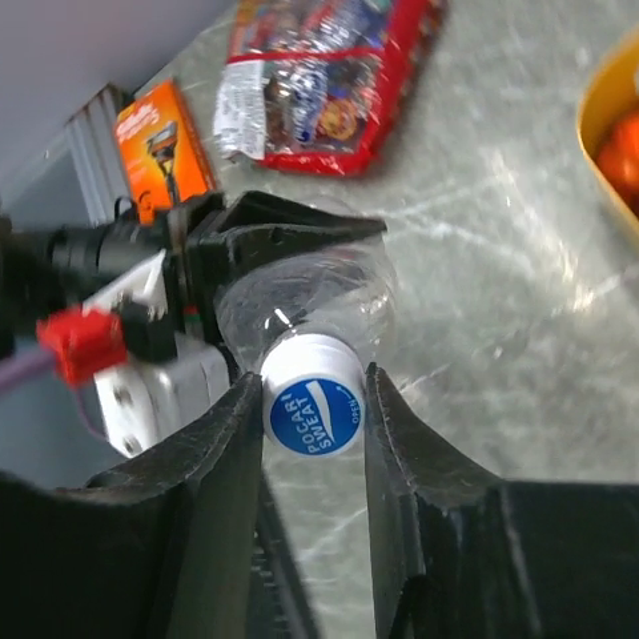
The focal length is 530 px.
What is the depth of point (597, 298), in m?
0.408
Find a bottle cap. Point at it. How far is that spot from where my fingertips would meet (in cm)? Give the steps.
Where the fingertips would meet: at (313, 381), depth: about 14.9 cm
Bottle cap: at (312, 373), depth: about 12.8 cm
Ahead = object depth - fingertip depth = 12.8 - 14.9 = -2.1 cm
Right of the fingertips: about 0.0 cm
Down from the fingertips: about -0.5 cm
Distance = sqrt(ahead^2 + right^2 + down^2) = sqrt((-2.1)^2 + 0.0^2 + (-0.5)^2) = 2.2 cm
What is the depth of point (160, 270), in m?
0.198
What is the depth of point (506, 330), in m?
0.436
